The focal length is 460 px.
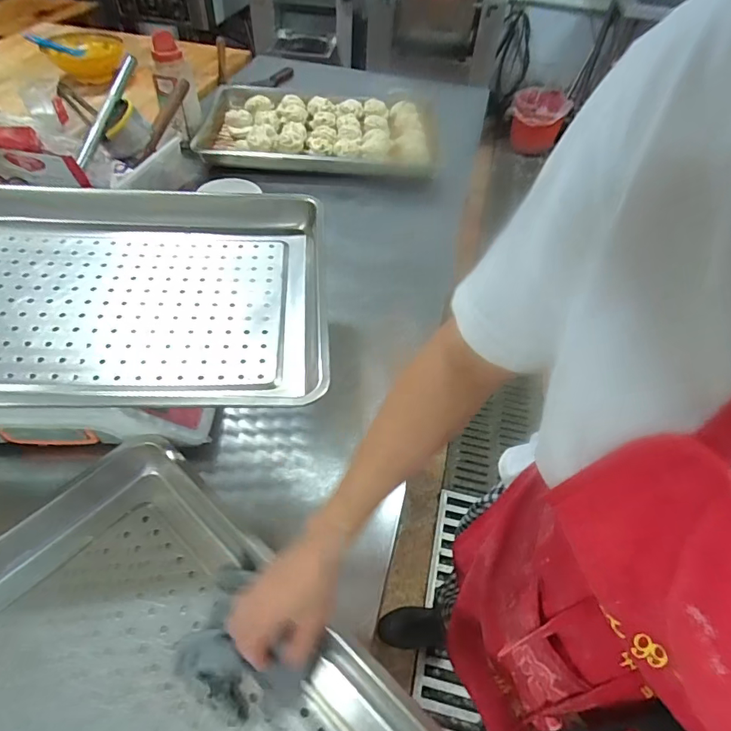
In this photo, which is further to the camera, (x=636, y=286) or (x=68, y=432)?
(x=68, y=432)

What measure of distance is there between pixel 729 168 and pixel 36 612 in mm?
669

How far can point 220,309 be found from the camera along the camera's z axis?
62.9 centimetres

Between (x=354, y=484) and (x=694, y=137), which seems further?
(x=354, y=484)

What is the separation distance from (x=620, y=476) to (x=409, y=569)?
1.208 m

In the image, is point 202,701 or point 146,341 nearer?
point 202,701

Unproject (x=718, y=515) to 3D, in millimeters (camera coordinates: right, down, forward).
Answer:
(155, 66, 203)

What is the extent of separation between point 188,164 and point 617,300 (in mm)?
1124

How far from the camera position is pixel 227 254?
0.705 m

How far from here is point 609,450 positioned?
0.255m

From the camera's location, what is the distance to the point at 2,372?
20.57 inches

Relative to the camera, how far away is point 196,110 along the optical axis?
1237mm

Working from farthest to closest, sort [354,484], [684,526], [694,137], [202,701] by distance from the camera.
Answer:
[202,701], [354,484], [684,526], [694,137]

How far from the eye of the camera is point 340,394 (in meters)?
0.703

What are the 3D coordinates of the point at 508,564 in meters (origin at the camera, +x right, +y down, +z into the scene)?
(0.146, 0.203, 0.473)

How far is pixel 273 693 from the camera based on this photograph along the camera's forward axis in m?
0.440

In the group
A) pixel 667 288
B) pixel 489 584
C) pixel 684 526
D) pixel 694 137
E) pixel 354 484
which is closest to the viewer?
pixel 694 137

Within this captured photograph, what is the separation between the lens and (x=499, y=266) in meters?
0.305

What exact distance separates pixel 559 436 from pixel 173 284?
1.833 feet

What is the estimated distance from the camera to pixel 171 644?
1.576ft

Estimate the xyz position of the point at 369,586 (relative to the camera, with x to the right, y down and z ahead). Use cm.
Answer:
(0.4, 25.1, 52.6)

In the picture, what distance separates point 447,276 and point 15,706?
845 millimetres

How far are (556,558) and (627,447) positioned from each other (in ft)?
0.600
